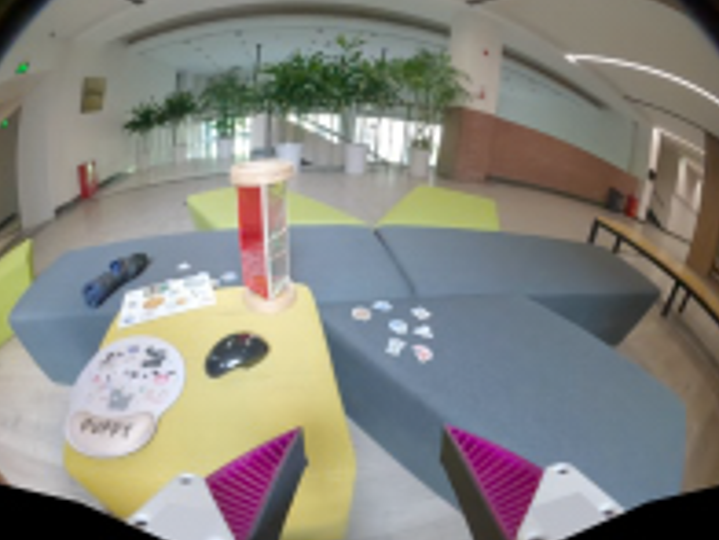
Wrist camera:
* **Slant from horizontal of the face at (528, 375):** 2 deg
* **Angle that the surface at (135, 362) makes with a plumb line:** 88 deg
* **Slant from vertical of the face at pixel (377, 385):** 8 deg
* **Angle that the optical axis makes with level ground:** 27 deg
